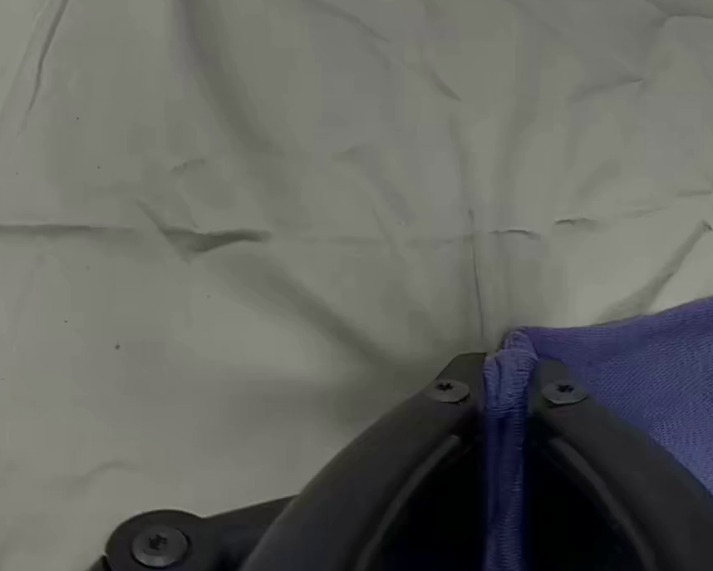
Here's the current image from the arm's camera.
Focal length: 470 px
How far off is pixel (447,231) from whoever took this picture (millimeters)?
Roughly 114 millimeters
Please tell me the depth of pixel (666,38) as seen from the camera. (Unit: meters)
Roughly 0.112 meters
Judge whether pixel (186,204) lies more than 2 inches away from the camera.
Yes
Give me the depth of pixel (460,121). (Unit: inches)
Roughly 4.7 inches
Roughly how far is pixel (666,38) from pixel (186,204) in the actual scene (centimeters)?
Roughly 15.7 centimeters
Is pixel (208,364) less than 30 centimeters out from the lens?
Yes
